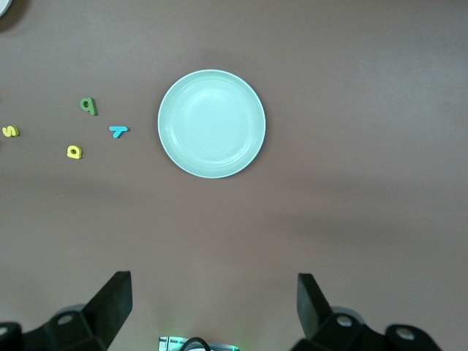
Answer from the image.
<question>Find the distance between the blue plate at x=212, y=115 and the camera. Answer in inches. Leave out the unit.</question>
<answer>21.1</answer>
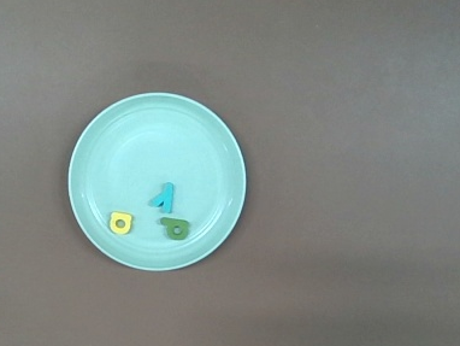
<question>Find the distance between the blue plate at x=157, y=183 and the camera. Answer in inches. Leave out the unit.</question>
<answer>21.4</answer>
